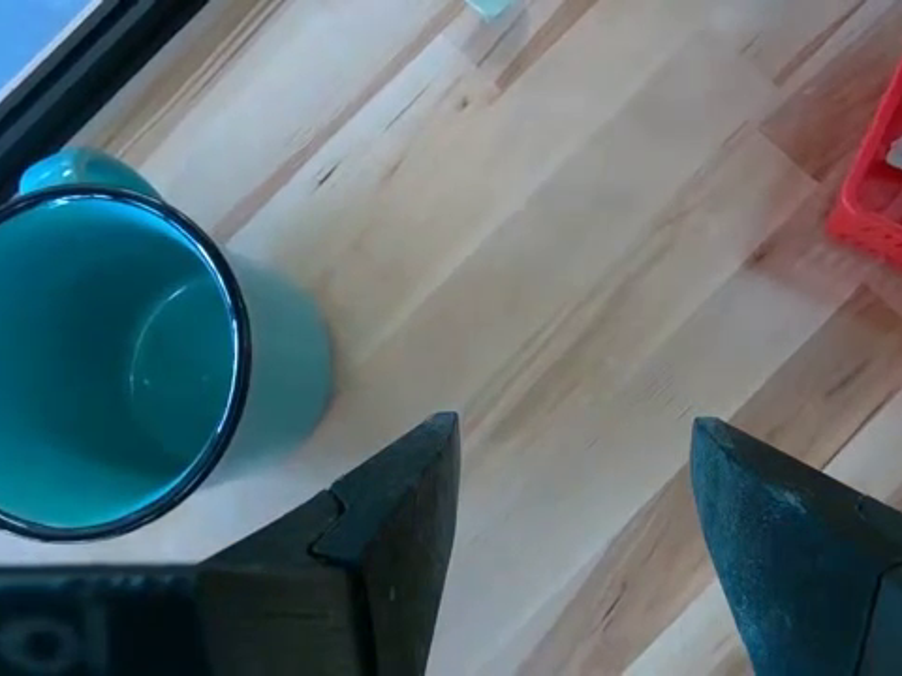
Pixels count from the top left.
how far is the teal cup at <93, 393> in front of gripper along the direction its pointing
Approximately 5.1 in
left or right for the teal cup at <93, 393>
Left
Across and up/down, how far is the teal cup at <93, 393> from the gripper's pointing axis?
7.5 in left and 1.9 in down
